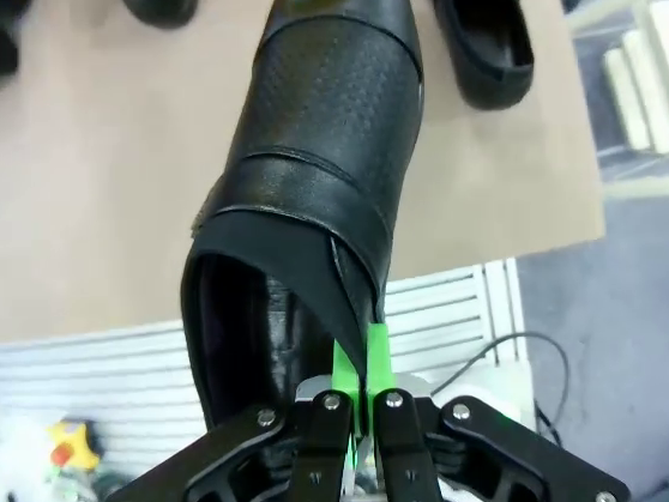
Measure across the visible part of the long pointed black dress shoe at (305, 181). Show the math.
Physical size ≈ 6.5 cm
Endpoints: (225, 166), (398, 200)
Size in the image = √((398 − 225)² + (200 − 166)²) = 176 px
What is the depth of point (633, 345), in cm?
134.2
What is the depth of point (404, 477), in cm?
8.3
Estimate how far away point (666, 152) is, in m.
0.840
